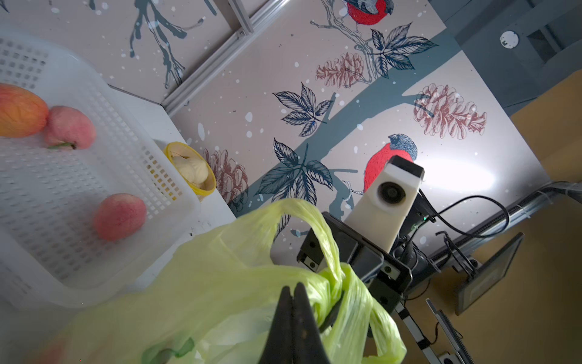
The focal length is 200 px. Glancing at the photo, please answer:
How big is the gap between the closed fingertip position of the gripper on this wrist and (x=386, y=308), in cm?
14.4

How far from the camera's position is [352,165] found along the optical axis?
29.46 inches

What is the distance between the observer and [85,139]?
1.113 feet

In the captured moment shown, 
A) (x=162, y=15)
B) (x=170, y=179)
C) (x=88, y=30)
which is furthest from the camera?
(x=162, y=15)

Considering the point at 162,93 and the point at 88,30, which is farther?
the point at 162,93

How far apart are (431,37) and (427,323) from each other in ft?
2.97

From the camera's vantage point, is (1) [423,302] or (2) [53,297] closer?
(2) [53,297]

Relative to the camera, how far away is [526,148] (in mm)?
665

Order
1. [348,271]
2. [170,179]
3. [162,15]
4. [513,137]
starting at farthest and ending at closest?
[513,137] → [162,15] → [170,179] → [348,271]

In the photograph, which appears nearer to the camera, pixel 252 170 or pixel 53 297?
pixel 53 297

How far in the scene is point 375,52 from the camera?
27.86 inches

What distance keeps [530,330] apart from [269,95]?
4.042ft

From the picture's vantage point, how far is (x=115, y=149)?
1.260ft

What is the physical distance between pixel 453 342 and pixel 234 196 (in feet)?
2.53

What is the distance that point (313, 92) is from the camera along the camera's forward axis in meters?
0.75

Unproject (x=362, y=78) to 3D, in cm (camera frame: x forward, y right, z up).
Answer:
(72.0, 25.6, 32.9)

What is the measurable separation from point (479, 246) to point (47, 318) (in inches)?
40.05

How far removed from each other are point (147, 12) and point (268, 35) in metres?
0.38

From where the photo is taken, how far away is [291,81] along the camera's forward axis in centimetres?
75.5

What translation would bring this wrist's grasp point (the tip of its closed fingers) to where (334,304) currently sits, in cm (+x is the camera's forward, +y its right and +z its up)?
(3.6, 2.8, -2.6)

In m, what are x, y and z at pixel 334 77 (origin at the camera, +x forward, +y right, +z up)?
(0.733, 0.161, 0.336)

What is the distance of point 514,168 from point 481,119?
0.19 metres

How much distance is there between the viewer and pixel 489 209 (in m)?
0.69

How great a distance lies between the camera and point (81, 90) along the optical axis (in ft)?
1.21

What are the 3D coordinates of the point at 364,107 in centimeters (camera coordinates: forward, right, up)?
(72.7, 26.7, 23.4)

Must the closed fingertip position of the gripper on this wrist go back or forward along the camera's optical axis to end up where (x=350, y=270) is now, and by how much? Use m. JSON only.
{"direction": "forward", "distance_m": 0.040}

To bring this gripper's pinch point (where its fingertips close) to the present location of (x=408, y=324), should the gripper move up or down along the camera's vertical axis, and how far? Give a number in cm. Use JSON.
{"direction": "down", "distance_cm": 42.1}
